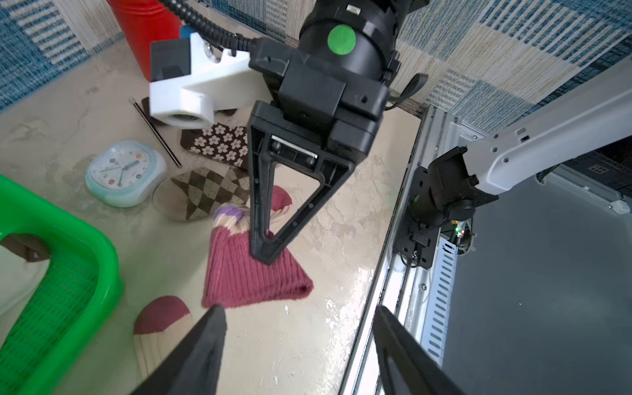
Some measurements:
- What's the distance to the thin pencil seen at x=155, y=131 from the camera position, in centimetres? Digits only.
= 40.8
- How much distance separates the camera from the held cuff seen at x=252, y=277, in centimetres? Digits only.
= 12.7
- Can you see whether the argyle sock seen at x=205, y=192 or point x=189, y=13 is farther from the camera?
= argyle sock seen at x=205, y=192
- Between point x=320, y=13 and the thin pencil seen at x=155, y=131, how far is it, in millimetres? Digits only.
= 404
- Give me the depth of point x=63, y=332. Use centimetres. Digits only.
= 27.5
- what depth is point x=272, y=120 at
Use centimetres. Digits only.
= 11.9
